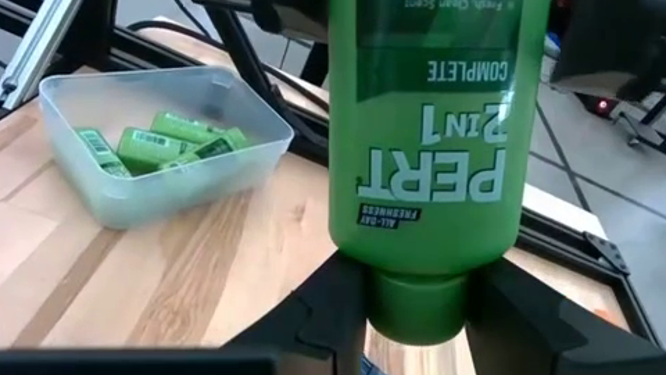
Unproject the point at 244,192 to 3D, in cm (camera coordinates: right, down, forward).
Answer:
(-8.8, 0.5, 47.0)

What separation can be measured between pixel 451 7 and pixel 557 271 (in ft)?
1.99

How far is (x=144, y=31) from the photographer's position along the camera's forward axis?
0.60 meters

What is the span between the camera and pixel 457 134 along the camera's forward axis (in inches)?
2.74

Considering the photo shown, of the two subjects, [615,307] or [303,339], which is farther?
[615,307]

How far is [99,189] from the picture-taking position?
35.3 cm

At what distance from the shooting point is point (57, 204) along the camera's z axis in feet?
1.24

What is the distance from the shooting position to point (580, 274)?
59.6 centimetres

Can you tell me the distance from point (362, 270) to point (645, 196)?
431.5 cm

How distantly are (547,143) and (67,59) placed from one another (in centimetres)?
371.4

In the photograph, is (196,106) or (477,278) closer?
(477,278)

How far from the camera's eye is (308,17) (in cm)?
8.1

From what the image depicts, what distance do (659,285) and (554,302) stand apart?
3.21 m

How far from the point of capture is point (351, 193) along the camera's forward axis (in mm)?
80

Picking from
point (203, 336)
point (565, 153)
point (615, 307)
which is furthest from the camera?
point (565, 153)

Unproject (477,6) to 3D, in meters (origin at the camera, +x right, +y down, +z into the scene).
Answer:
(0.021, -0.026, 0.063)

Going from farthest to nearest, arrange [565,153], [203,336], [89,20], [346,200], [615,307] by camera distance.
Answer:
[565,153] > [615,307] > [89,20] > [203,336] > [346,200]

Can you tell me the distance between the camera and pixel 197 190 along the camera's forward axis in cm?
41.3

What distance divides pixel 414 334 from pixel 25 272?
0.34 metres

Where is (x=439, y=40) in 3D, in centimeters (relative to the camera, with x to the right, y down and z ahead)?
(1.6, -2.1, 6.5)

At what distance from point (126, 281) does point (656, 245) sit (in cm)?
355.5

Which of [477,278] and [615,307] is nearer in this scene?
[477,278]

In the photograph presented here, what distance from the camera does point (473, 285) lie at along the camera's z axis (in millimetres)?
88
